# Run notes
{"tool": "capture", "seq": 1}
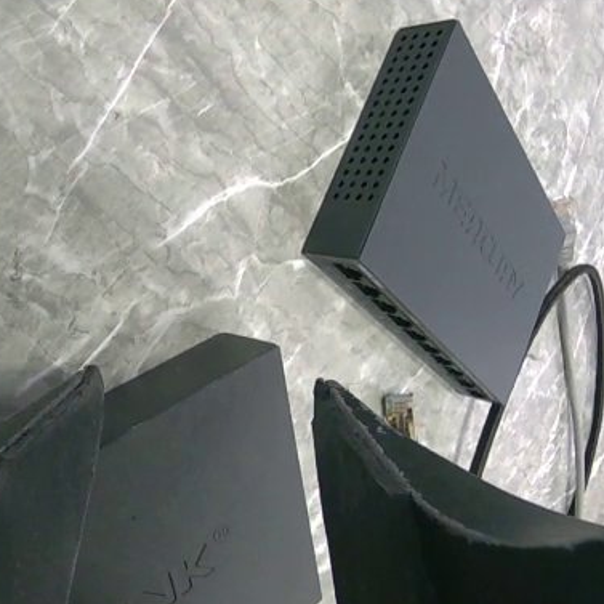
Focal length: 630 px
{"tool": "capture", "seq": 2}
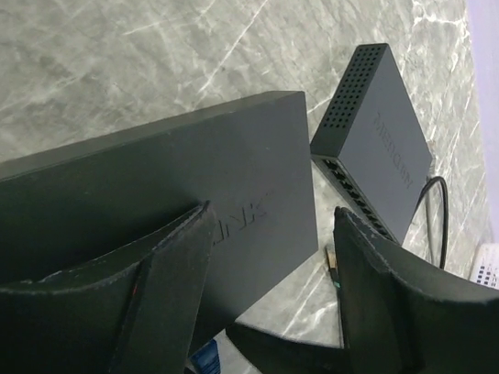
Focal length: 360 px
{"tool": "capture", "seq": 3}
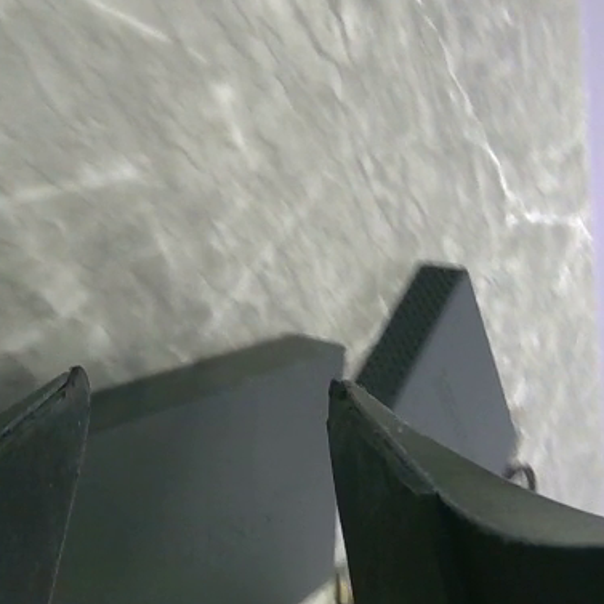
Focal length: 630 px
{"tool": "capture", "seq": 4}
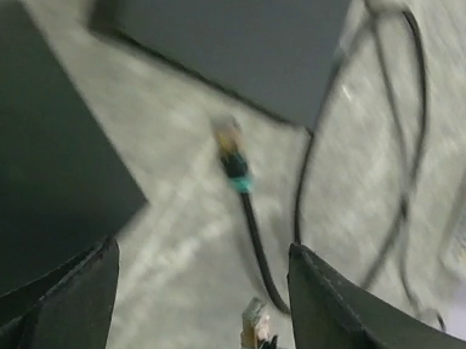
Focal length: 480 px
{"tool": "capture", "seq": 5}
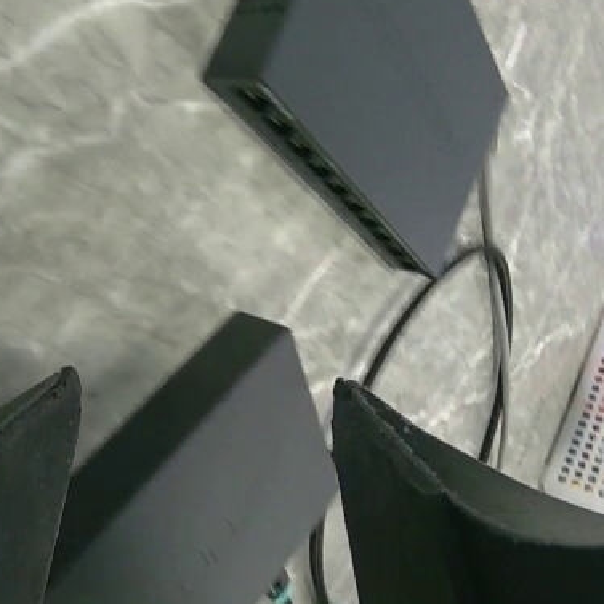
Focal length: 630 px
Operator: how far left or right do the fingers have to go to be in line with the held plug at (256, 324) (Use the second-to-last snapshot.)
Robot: Right by 2cm
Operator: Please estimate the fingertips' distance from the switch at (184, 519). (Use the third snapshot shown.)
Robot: 5cm
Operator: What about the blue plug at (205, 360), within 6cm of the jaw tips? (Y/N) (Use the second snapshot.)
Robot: N
